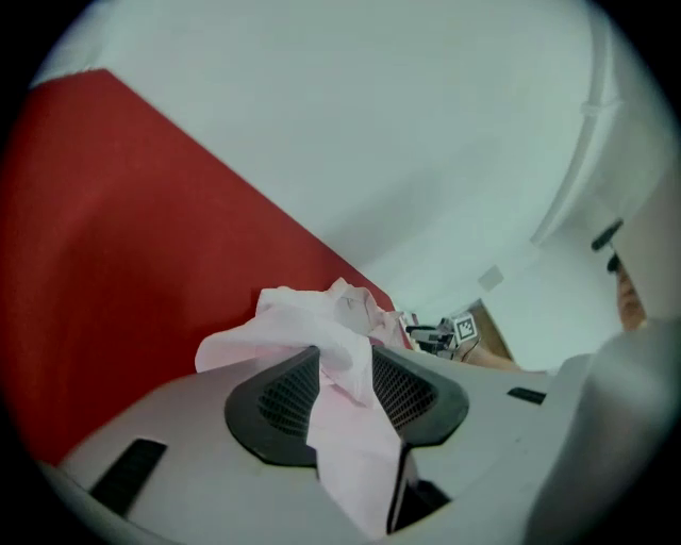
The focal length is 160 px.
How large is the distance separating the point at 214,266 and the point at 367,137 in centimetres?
32.0

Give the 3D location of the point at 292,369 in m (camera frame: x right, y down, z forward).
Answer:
(-0.029, 0.056, 0.079)

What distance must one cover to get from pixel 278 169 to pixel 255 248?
163 millimetres

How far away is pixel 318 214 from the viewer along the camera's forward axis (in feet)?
1.189

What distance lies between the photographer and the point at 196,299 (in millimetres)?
110

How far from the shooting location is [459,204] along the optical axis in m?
0.451

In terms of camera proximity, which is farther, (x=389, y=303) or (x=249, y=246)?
(x=389, y=303)

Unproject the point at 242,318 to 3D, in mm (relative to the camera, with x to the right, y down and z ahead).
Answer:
(-103, 49, 142)

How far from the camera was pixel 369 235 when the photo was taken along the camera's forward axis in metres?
0.467

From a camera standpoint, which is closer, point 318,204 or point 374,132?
point 374,132

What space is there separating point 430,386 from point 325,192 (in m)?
0.352

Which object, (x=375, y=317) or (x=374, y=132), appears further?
(x=375, y=317)

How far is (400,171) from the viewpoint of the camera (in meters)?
0.323

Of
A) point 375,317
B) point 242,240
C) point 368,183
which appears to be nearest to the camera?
point 242,240

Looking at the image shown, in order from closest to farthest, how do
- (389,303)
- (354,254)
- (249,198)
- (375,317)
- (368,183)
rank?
1. (249,198)
2. (368,183)
3. (375,317)
4. (354,254)
5. (389,303)

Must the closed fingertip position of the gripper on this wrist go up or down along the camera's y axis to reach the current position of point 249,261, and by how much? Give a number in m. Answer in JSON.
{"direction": "up", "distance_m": 0.064}

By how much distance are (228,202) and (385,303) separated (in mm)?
681

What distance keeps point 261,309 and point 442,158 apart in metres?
0.472

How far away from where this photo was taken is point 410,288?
0.907 metres

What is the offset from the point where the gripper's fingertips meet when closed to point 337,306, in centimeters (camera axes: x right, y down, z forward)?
(-2.2, 1.9, 20.2)

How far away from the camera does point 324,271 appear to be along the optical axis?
354 mm

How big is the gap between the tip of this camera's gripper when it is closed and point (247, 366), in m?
0.072

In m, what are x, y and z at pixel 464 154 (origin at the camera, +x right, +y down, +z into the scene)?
(0.306, -0.295, 0.303)

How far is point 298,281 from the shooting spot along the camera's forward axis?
25.7 centimetres

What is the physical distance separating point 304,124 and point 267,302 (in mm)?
280

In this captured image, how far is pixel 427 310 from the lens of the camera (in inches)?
54.01

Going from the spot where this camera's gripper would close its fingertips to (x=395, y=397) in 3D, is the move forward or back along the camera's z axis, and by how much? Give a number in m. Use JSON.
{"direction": "back", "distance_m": 0.028}
